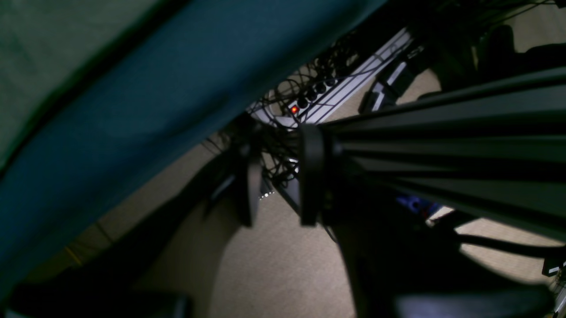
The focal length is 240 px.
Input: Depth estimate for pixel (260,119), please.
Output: 79.9 cm
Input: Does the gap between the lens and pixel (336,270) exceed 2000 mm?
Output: no
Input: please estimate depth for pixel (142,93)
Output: 10.2 cm
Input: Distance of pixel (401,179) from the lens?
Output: 18.4 cm
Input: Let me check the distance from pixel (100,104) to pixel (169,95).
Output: 2.8 cm
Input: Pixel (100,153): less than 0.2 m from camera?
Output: yes
